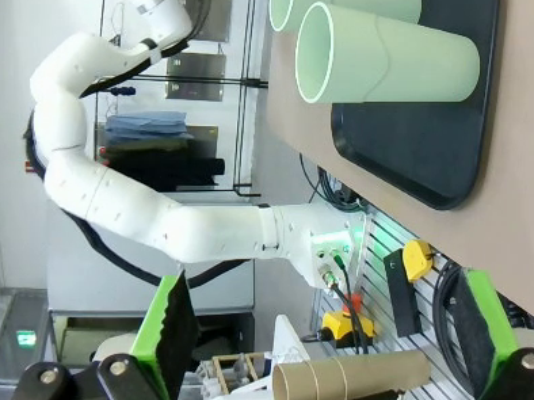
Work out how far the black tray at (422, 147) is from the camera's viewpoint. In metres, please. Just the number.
0.536
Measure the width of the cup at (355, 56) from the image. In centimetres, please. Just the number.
7.2
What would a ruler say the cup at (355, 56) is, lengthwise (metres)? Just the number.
0.172
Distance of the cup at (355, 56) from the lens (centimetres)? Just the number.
38.5
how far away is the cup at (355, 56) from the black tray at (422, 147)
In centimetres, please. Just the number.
18.8
